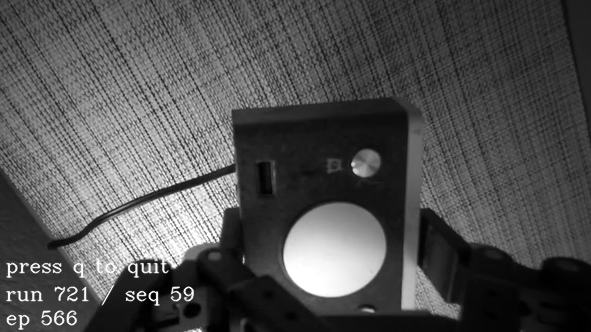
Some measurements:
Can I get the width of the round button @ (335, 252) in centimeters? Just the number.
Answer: 3.9
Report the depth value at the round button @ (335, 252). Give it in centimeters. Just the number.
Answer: 14.3
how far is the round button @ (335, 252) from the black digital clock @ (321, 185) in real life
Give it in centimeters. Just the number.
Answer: 2.6
